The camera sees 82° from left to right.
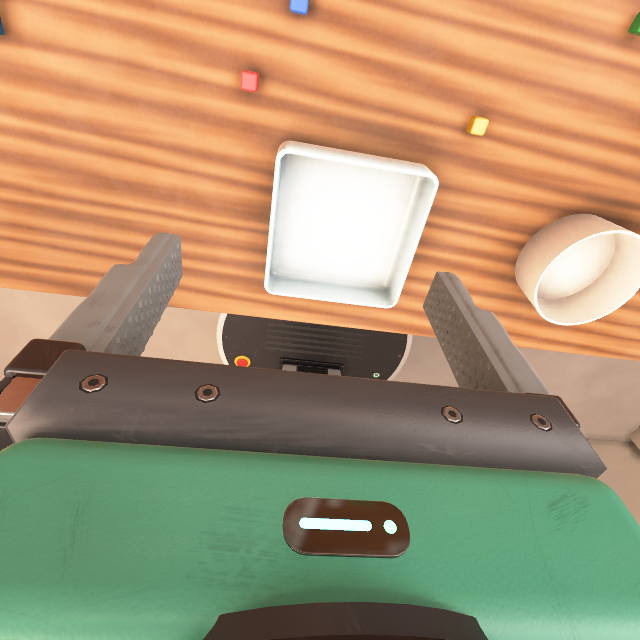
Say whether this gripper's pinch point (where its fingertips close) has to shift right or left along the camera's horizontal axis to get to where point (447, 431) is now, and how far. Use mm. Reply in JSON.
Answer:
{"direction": "right", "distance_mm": 30}

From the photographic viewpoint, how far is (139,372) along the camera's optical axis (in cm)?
7.2

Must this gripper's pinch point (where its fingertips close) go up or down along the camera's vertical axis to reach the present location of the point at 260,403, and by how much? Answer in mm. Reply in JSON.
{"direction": "down", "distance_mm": 37}

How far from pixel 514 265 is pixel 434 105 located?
0.181 m

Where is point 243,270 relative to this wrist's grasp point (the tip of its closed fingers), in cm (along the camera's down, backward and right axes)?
(-2.9, -20.6, -7.3)

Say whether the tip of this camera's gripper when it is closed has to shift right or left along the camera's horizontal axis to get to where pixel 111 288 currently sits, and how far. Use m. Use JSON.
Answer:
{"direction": "left", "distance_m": 0.060}

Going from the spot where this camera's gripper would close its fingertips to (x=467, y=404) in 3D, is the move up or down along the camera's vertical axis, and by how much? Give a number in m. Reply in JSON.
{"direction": "down", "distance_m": 0.039}

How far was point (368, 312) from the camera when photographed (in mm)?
406

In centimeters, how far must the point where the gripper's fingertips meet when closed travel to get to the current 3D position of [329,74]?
19.7

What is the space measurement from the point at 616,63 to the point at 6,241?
53.5cm

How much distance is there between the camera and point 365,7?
252mm

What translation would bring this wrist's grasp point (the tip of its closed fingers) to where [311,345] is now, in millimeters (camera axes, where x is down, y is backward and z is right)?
(96, -911, -21)

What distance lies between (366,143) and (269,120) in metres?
0.081

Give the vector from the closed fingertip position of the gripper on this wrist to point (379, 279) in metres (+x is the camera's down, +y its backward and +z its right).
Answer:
(-0.021, -0.214, 0.065)

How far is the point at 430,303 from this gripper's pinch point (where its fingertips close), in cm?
5.6

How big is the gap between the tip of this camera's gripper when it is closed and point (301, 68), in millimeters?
198

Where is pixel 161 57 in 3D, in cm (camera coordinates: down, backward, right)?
(-19.0, -26.4, -11.5)

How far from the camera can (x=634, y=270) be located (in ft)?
1.123

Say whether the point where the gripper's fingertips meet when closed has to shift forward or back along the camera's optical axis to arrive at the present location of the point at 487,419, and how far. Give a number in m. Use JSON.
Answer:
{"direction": "back", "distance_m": 0.085}

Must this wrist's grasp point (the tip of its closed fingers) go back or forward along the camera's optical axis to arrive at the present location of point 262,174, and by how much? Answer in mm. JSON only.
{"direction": "forward", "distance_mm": 152}
